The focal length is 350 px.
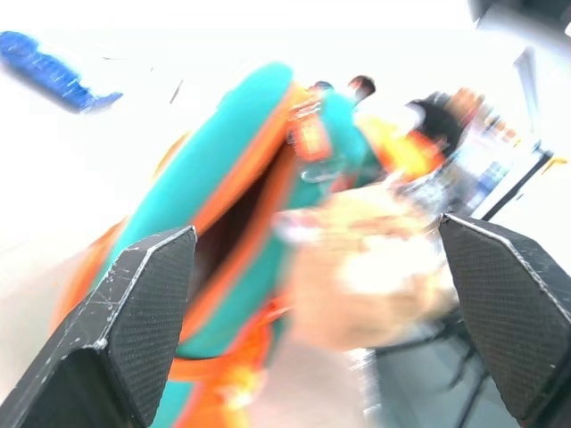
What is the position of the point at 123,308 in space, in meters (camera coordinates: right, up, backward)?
(-0.028, -0.016, -0.061)

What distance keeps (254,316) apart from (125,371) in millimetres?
143

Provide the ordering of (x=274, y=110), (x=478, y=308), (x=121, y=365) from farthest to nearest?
(x=274, y=110) → (x=478, y=308) → (x=121, y=365)

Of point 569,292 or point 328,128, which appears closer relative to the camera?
point 569,292

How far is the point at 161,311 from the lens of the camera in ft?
0.25

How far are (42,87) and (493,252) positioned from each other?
63.6 cm

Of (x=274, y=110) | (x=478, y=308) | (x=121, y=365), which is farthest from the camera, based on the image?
(x=274, y=110)

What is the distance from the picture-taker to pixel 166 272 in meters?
0.08

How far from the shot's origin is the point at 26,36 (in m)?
0.54

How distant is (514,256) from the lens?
7.0 centimetres

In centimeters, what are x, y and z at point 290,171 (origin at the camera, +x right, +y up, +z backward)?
(0.2, 2.2, -17.5)

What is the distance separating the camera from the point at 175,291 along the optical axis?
0.09 m

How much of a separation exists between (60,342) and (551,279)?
0.284ft

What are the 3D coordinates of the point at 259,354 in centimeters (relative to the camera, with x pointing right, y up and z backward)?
(-1.8, -9.6, -24.1)

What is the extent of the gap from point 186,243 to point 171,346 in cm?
2.6

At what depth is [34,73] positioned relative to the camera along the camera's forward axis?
51.2 centimetres

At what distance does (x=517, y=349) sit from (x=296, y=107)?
0.14 meters

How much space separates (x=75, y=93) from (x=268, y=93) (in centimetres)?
48.4

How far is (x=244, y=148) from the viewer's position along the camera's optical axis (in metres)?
0.17

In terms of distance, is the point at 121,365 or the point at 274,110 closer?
the point at 121,365

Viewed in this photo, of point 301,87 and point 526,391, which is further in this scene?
point 301,87

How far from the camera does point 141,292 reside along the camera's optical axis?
0.07 m

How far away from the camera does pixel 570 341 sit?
55 millimetres
